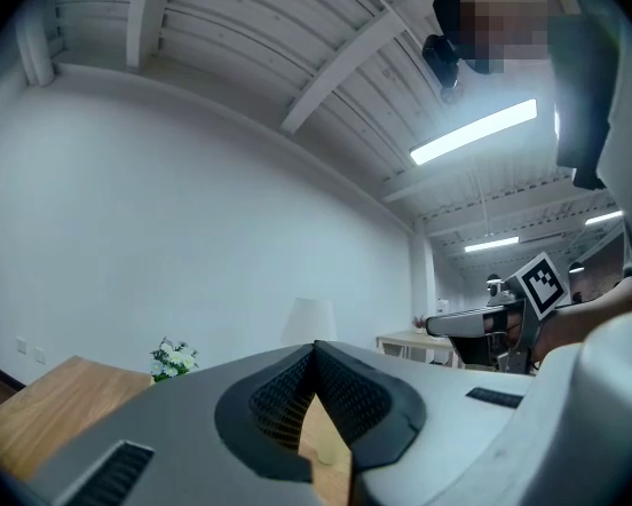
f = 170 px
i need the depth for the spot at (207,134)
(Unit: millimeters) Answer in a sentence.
Measured from the camera, the spot at (207,134) is 1047 millimeters away.

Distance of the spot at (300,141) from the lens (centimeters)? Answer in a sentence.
The spot at (300,141) has a depth from the camera of 140.6 centimeters.

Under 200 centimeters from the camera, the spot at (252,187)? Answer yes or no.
yes

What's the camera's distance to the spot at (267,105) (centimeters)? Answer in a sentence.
The spot at (267,105) has a depth from the camera of 123.3 centimeters.

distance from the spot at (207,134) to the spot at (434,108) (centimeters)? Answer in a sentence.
The Euclidean distance from the spot at (207,134) to the spot at (434,108) measures 193.8 centimeters.

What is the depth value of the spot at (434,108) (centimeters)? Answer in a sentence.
The spot at (434,108) is at a depth of 107.4 centimeters.

